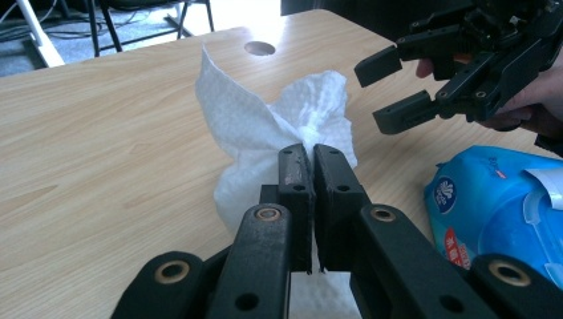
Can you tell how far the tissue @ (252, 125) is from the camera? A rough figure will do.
Somewhere near 136 mm.

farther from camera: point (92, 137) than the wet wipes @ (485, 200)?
Yes.

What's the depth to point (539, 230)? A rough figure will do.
It's roughly 186 mm from the lens.

